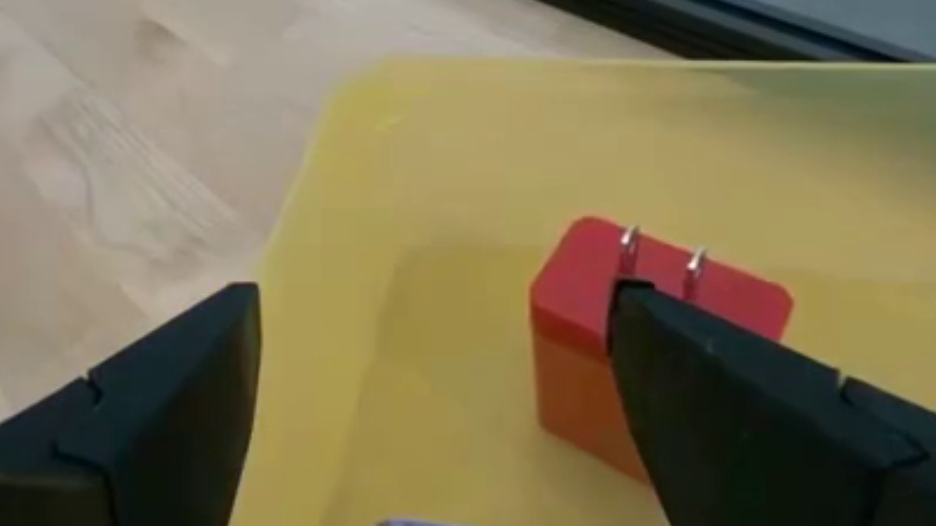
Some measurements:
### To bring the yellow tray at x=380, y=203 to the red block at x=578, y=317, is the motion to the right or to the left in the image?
right

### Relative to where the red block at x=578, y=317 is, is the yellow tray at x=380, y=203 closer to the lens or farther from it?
farther

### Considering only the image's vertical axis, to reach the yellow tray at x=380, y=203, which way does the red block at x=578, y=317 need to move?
up

